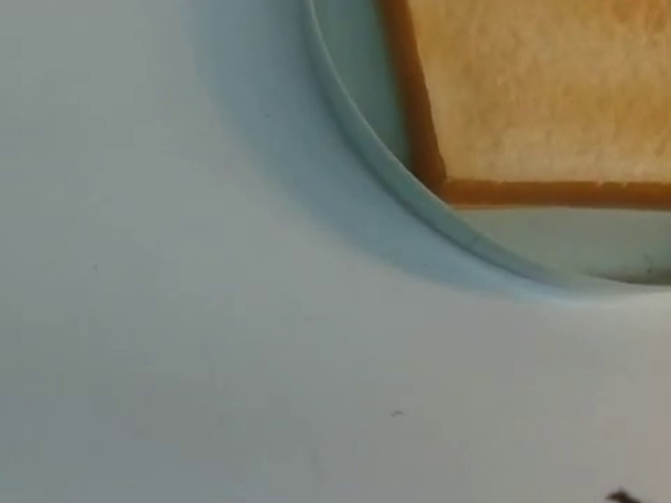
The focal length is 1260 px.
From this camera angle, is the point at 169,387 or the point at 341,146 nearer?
the point at 169,387

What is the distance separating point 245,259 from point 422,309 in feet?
0.173

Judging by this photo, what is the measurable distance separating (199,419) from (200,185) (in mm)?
69

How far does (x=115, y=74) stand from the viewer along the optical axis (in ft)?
1.157

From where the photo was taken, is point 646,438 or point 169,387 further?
point 646,438

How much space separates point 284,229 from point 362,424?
5.8 centimetres

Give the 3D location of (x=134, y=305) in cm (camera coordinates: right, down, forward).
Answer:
(-5.1, 1.4, 32.1)

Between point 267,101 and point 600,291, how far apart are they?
0.359ft

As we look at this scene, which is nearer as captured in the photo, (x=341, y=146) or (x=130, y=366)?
(x=130, y=366)

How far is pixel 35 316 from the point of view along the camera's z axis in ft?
1.012

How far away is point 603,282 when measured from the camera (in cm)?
36.2

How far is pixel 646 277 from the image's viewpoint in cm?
38.3

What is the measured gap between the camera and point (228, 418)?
318mm

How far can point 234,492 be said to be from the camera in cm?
30.9

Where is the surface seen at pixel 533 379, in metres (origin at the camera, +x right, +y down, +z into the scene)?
(0.055, 0.036, 0.363)

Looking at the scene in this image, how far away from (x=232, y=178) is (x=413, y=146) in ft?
0.175

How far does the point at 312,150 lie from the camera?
367 mm

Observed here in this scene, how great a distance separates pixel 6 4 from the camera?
34.8 cm

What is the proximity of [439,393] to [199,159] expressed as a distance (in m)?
0.092

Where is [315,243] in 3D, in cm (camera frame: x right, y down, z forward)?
(-0.6, -0.2, 35.3)

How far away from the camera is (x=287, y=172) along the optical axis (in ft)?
1.183
